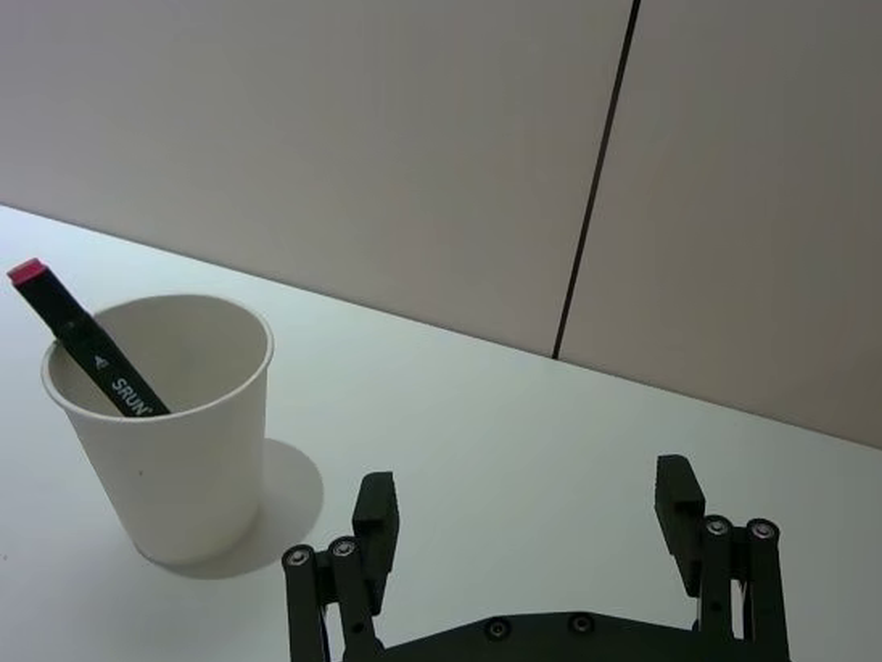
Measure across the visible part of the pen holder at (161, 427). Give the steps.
Real size ≈ 13.2 cm
Edge pixels: (125, 303), (253, 526)
Apparent size = √((253 - 125)² + (526 - 303)²) = 257 px
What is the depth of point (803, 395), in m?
0.45
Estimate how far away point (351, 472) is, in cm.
38.3
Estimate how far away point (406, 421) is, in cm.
42.2
